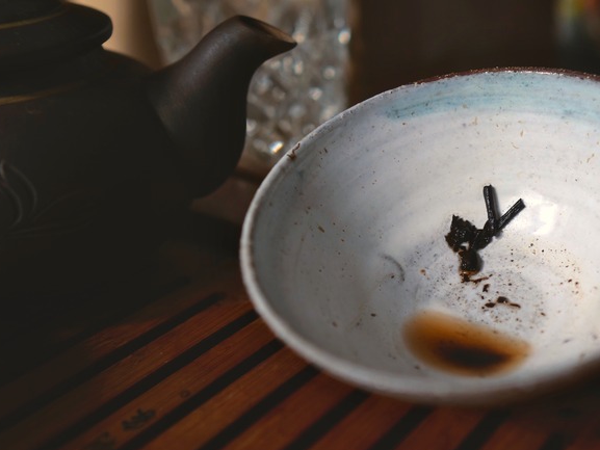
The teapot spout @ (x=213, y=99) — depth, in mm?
223
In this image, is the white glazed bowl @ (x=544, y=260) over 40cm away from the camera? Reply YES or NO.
NO
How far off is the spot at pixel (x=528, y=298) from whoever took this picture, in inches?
8.0
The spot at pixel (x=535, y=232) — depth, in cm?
21.4
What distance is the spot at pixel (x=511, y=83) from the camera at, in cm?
21.4
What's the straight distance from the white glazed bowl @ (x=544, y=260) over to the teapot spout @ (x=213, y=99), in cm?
7.7
